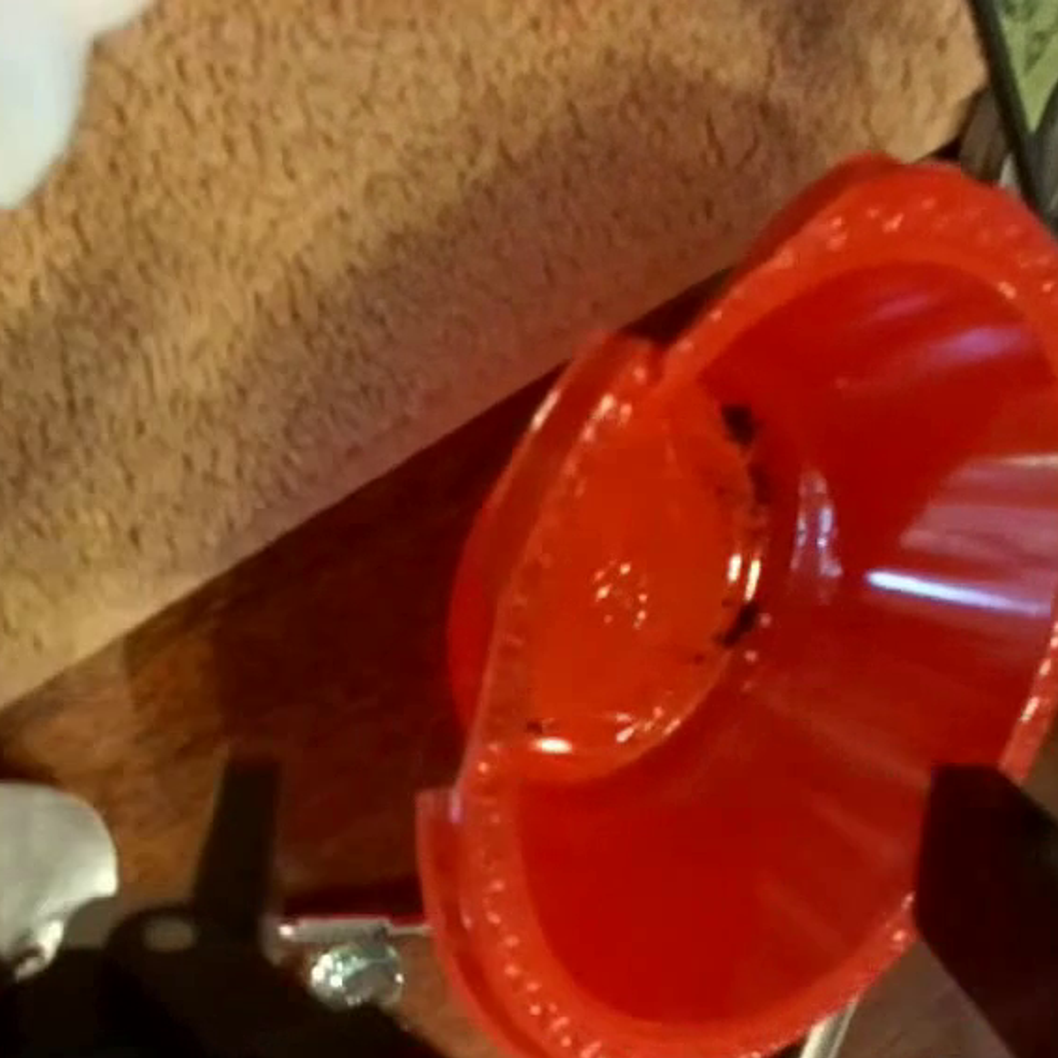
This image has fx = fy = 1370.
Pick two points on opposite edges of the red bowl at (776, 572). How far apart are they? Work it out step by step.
True size: about 13.3 cm
Edges: (514, 1051), (1011, 199)
Apparent size = sqrt((1011 - 514)^2 + (1051 - 199)^2) = 986 px
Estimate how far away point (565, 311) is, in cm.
21.6
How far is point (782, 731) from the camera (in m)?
0.242
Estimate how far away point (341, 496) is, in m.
0.206
